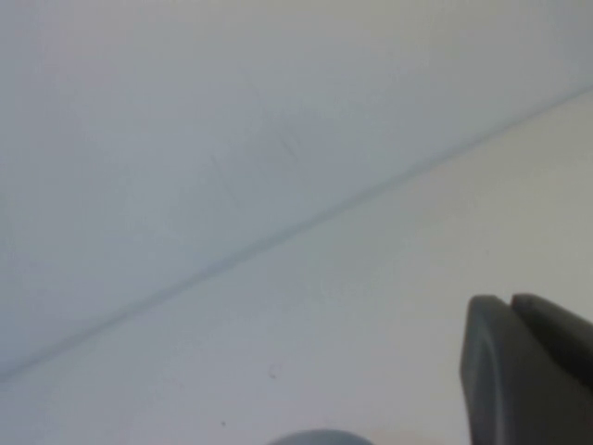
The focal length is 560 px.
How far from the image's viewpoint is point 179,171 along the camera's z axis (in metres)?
0.678

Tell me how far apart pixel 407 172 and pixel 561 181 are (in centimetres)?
22.4

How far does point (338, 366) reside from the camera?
18.30 inches

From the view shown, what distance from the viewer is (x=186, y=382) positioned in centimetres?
55.7

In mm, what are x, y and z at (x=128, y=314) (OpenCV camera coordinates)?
(-218, 117, 761)

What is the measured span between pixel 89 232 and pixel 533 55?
1.955 ft

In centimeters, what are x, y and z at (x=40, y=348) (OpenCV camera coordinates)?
(-32.5, 15.6, 73.6)

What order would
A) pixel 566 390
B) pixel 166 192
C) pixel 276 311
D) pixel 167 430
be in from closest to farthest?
pixel 566 390 < pixel 167 430 < pixel 276 311 < pixel 166 192

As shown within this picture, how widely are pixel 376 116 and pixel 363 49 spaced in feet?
0.274

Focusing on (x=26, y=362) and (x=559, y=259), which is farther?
(x=26, y=362)

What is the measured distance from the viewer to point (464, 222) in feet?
1.855

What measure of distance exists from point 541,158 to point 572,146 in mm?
31

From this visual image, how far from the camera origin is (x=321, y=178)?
28.51 inches

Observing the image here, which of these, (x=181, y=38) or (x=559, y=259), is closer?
(x=559, y=259)

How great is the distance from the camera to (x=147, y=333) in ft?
2.285

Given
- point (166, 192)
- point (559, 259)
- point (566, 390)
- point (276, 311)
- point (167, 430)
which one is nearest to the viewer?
point (566, 390)

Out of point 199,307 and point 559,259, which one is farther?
point 199,307

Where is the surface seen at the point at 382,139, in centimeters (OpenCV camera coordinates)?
(12.0, -11.5, 71.7)

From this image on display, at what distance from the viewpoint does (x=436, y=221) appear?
596 mm

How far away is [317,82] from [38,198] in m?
0.355

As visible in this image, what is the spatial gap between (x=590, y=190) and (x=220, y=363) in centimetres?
38.4

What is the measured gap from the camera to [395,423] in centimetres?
38.6

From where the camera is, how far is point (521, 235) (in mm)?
503
